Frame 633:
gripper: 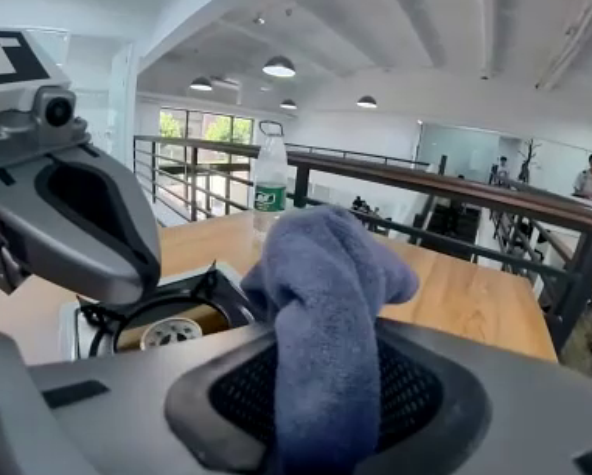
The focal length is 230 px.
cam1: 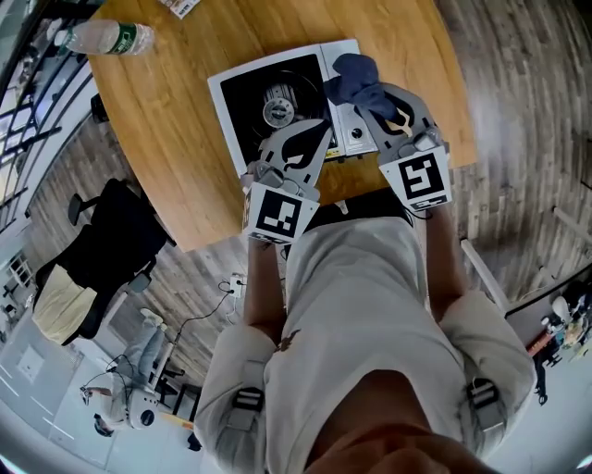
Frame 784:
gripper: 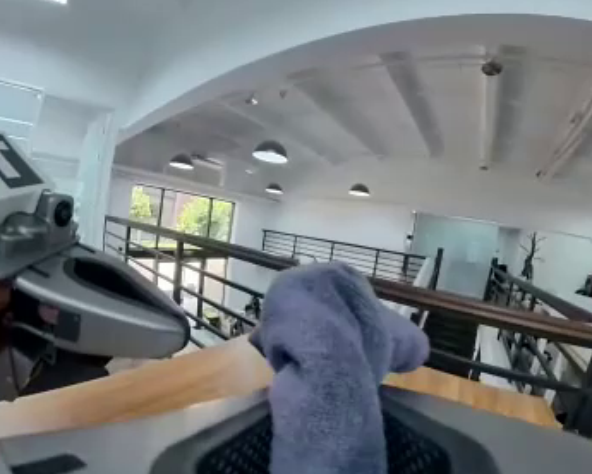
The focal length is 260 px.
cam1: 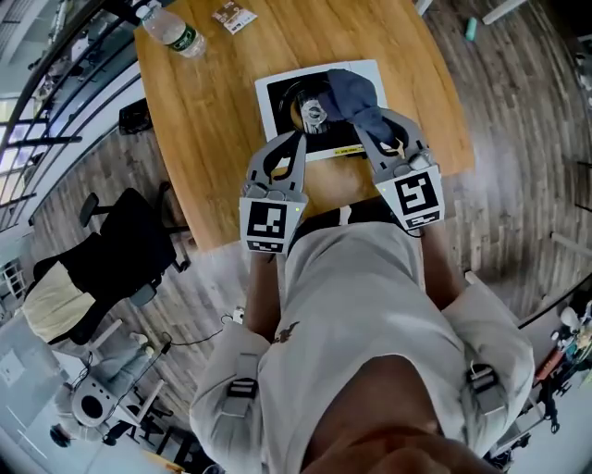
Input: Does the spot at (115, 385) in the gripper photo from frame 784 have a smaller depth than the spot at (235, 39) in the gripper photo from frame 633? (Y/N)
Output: Y.
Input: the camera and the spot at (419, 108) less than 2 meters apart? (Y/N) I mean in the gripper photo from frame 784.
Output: N.
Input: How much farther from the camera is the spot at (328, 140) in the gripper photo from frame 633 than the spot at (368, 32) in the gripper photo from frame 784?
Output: 5.5 meters.
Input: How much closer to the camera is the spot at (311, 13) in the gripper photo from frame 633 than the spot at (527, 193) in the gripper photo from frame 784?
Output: 1.5 meters.
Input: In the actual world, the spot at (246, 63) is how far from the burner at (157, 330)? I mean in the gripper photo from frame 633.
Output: 6.9 meters.
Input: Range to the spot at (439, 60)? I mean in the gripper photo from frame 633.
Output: 3.7 meters.
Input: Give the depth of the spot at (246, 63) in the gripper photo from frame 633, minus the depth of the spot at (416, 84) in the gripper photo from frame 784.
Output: 1.8 meters.
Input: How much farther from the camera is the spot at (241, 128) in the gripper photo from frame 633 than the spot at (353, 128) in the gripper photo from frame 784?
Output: 1.6 meters.
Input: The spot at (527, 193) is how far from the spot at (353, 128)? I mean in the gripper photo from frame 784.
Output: 4.2 meters.
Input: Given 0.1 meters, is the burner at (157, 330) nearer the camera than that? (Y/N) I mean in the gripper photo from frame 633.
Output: N.
